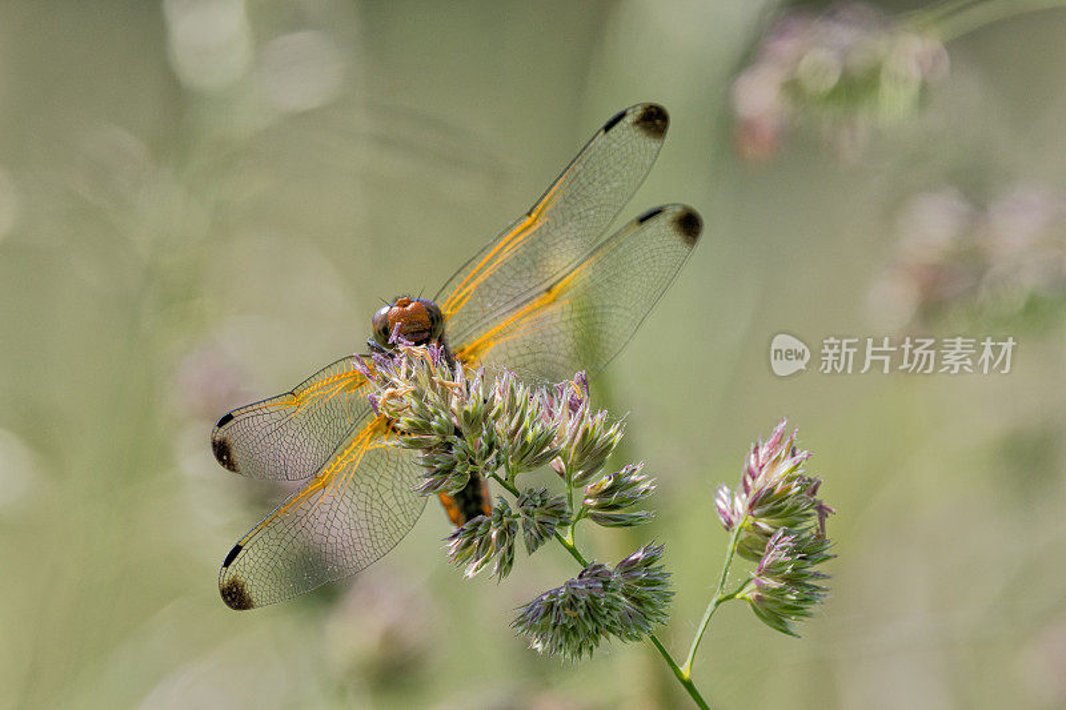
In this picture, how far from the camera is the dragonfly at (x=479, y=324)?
116 millimetres
